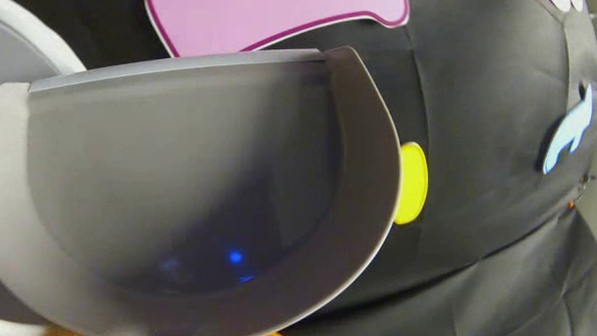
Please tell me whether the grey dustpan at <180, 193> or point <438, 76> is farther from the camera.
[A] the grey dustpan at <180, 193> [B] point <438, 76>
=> B
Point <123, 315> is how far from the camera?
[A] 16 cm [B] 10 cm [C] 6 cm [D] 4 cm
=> B
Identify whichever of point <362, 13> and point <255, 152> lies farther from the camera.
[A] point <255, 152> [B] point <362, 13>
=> B
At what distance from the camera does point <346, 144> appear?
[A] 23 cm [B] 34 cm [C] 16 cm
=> C
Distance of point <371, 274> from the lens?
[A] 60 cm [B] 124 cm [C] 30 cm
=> A
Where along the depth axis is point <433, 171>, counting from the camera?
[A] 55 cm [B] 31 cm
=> A
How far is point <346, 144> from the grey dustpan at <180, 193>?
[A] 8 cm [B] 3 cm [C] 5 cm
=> A
